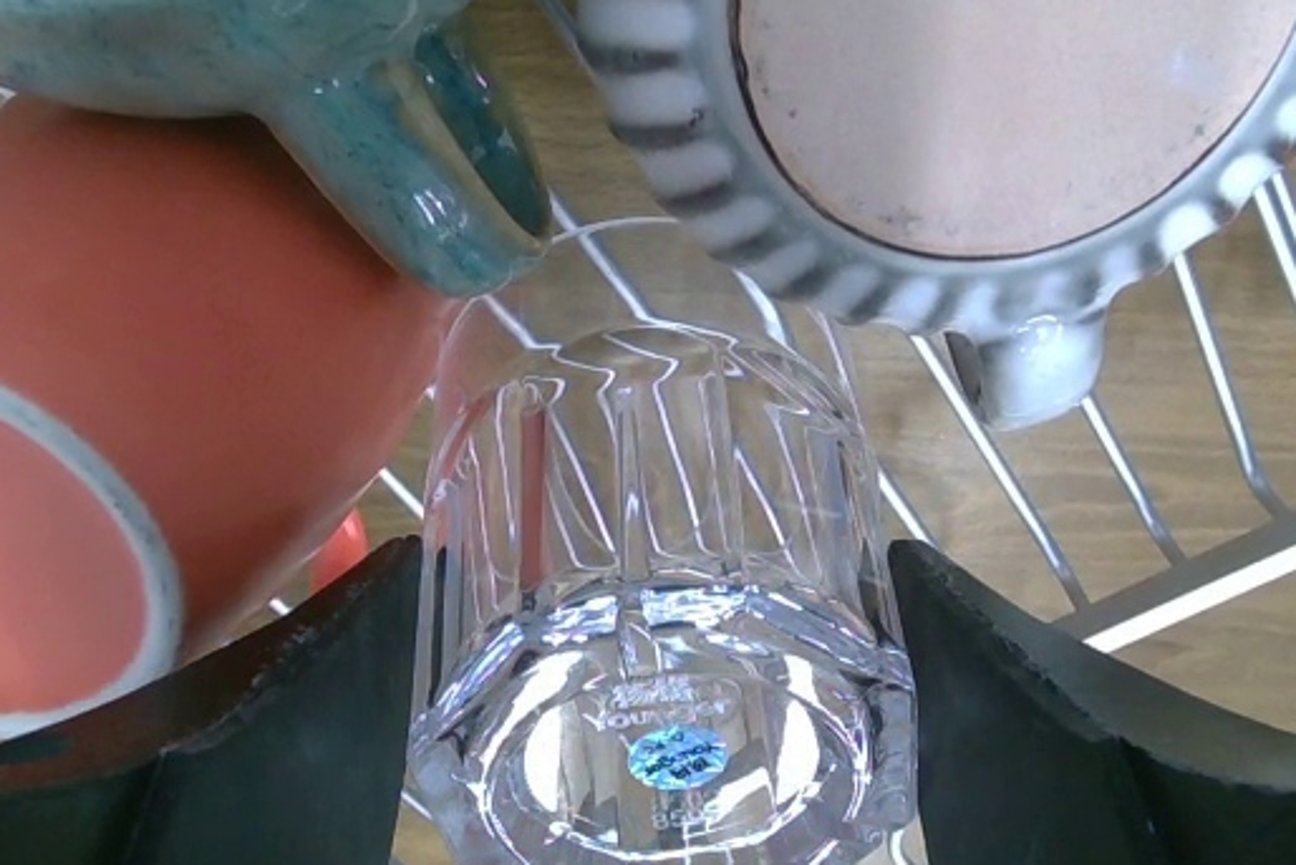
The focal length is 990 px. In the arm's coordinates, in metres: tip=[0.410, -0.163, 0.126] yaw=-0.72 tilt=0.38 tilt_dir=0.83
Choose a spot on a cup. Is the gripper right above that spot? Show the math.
Cup: pixel (661, 730)
Spot straight below the gripper: (662, 563)
Gap right in the picture ≈ 0.000 m
Gap up in the picture ≈ 0.000 m
Picture right, in the arm's axes = (cos(yaw), sin(yaw)) = (cos(-0.72), sin(-0.72)) = (0.752, -0.659)
Picture up, in the arm's axes = (-sin(yaw), cos(yaw)) = (0.659, 0.752)
Move = gap right · picture right + gap up · picture up = 0.000 · (0.752, -0.659) + 0.000 · (0.659, 0.752) = (0.000, 0.000) m
Target = tip + move = (0.410, -0.163) + (0.000, 0.000) = (0.410, -0.163) m
Length of the move = √(0.000² + 0.000²) = 0.000 m
Lined up (within 0.02 m)? 0.000 < 0.02, so yes
